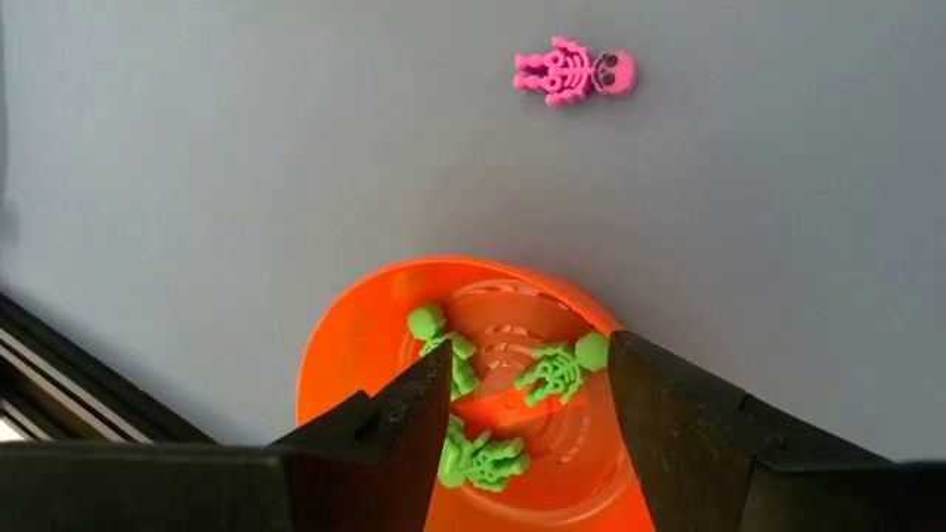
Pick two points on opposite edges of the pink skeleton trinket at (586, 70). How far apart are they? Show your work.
True span: about 3.4 cm
Edge pixels: (519, 70), (634, 70)
Span in the image = 634 - 519 = 115 px
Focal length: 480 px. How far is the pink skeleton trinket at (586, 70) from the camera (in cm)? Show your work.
Distance = focal length * true span / span in the image = 480 * 3.4 / 115 = 14.2 cm
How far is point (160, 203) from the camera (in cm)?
23.6
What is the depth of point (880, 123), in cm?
12.0
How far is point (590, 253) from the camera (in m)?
0.156
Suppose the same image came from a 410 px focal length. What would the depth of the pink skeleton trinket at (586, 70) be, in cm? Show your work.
Distance = focal length * true span / span in the image = 410 * 3.4 / 115 = 12.1 cm
